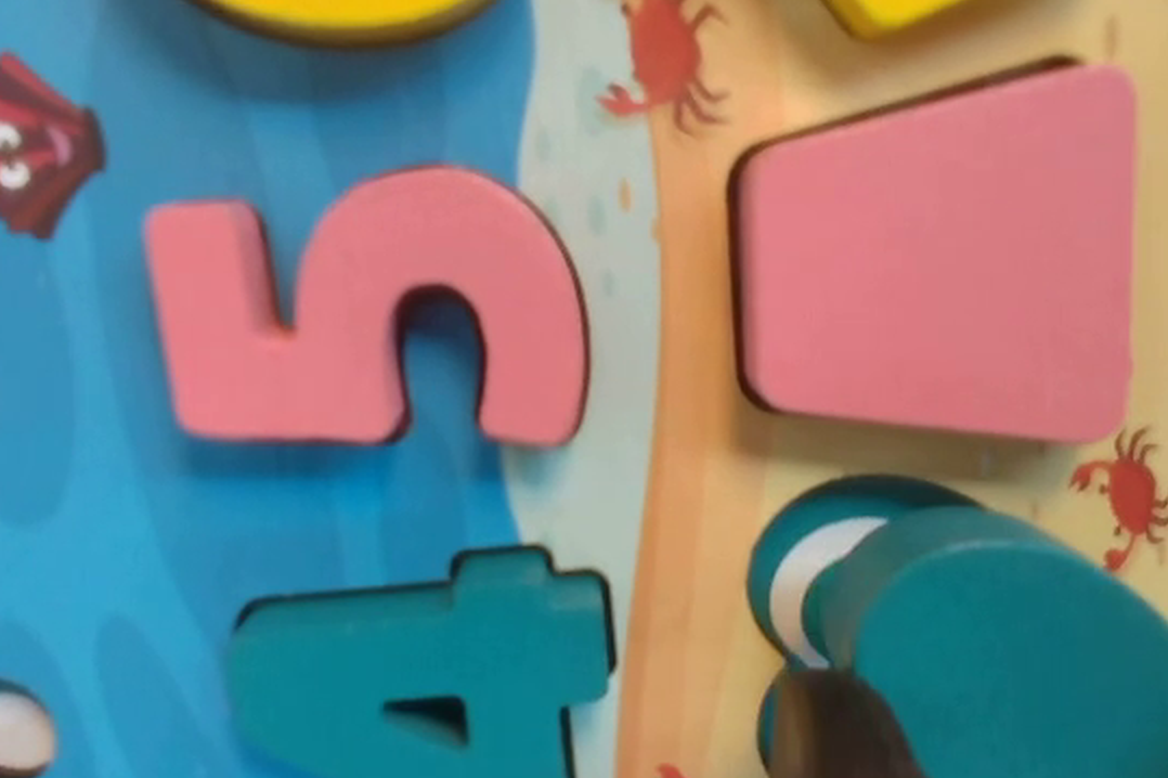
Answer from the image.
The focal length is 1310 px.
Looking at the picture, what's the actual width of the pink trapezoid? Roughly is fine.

0.03 m.

